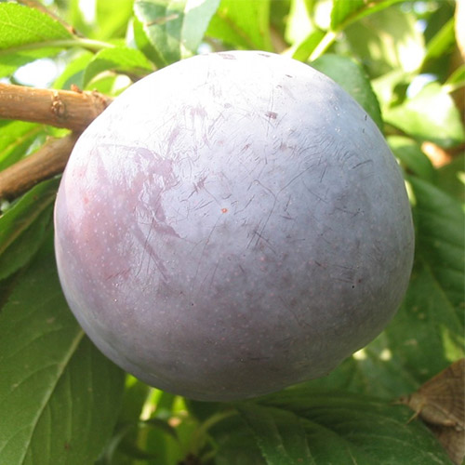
straight-line distance the spot at pixel (265, 355) to the plum @ (233, 227) - 23 mm
depth reading for the spot at pixel (200, 322) - 150 mm
camera range to the plum @ (233, 227) - 146 mm
